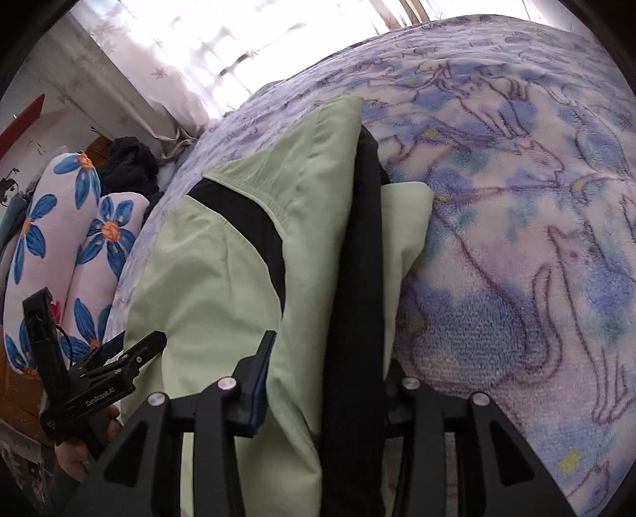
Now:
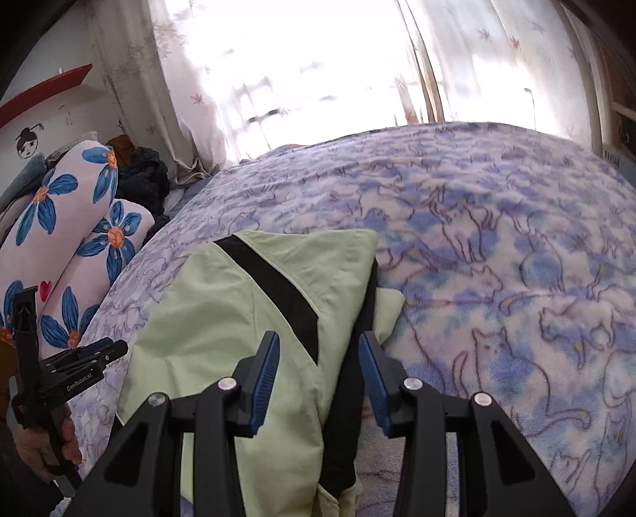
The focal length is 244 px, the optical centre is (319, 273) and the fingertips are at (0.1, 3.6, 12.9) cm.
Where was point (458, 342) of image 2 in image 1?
[532, 249]
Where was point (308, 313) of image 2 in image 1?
[276, 240]
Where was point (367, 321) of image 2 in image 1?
[371, 228]
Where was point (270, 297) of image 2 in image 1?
[244, 235]
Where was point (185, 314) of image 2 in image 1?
[159, 286]
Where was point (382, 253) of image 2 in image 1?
[387, 141]
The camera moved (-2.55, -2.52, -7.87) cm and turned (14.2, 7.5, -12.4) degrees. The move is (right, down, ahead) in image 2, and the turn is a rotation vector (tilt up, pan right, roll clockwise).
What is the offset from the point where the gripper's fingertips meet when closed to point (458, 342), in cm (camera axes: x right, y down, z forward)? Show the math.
In image 1: (532, 249)
Lens distortion: too large to triangulate
Depth ≈ 17.7 cm
Right of the camera ≈ 11.9 cm
Down from the camera ≈ 5.8 cm
From the fingertips = (right, down, depth) − fingertips = (11.9, 5.8, 17.7) − (0.1, 3.6, 12.9) = (11.8, 2.2, 4.8) cm
Would closing now pinch that exact spot? no
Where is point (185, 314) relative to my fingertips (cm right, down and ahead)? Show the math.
In image 1: (159, 286)
Lens distortion: too large to triangulate
Depth ≈ 24.3 cm
Right of the camera ≈ -15.1 cm
Down from the camera ≈ 4.6 cm
From the fingertips = (right, down, depth) − fingertips = (-15.1, 4.6, 24.3) − (0.1, 3.6, 12.9) = (-15.2, 1.0, 11.4) cm
Would closing now pinch that exact spot? no
